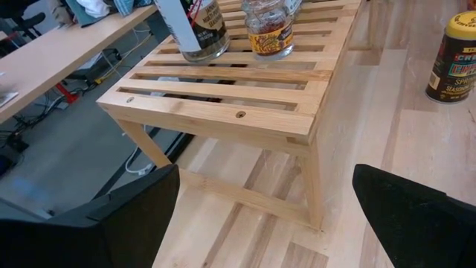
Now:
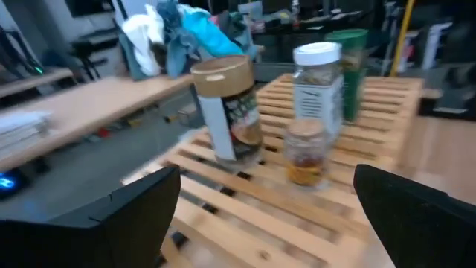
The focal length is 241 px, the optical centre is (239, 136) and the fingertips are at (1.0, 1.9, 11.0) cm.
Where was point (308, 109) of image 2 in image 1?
out of view
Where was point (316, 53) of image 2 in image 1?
out of view
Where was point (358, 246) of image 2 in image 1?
[322, 86]
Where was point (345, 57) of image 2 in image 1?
out of view
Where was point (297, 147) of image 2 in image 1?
[255, 10]
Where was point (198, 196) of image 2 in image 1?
[173, 90]
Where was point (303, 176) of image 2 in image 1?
[267, 43]
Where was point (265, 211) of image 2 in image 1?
[237, 84]
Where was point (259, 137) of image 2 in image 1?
[221, 23]
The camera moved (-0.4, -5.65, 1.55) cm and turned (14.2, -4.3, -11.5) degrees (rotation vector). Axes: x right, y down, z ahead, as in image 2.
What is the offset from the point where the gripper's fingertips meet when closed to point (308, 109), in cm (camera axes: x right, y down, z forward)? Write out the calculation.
In image 1: out of view, so can't triangulate
Estimated depth ≈ 25.8 cm
Right of the camera = (x - centre x) * depth / focal length = (308 - 239) * 25.8 / 241 = 7.4 cm
Down from the camera = (y - centre y) * depth / focal length = (109 - 136) * 25.8 / 241 = -2.9 cm
Offset = (right, down, depth) - fingertips = (7.4, -2.9, 25.8) - (1.0, 1.9, 11.0) = (6.4, -4.8, 14.8) cm
Would the fingertips close on that exact spot? no
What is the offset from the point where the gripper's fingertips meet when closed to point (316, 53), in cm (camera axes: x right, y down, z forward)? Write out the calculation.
In image 1: out of view, so can't triangulate
Estimated depth ≈ 22.7 cm
Right of the camera = (x - centre x) * depth / focal length = (316 - 239) * 22.7 / 241 = 7.3 cm
Down from the camera = (y - centre y) * depth / focal length = (53 - 136) * 22.7 / 241 = -7.8 cm
Offset = (right, down, depth) - fingertips = (7.3, -7.8, 22.7) - (1.0, 1.9, 11.0) = (6.3, -9.7, 11.7) cm
Would the fingertips close on that exact spot? no
